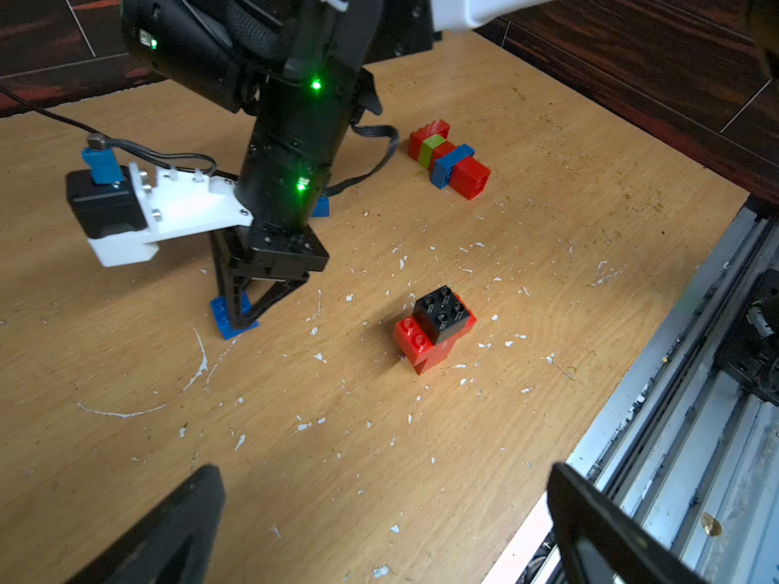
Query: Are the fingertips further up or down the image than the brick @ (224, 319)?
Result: The fingertips are further down in the image.
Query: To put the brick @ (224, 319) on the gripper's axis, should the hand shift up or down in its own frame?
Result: Shift down.
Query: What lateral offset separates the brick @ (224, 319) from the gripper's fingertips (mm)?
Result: It comes to 131 millimeters left.
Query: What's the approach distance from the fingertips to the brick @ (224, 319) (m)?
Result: Approximately 0.186 meters.
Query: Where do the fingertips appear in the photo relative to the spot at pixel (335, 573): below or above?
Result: In the photo, the fingertips are above the spot at pixel (335, 573).
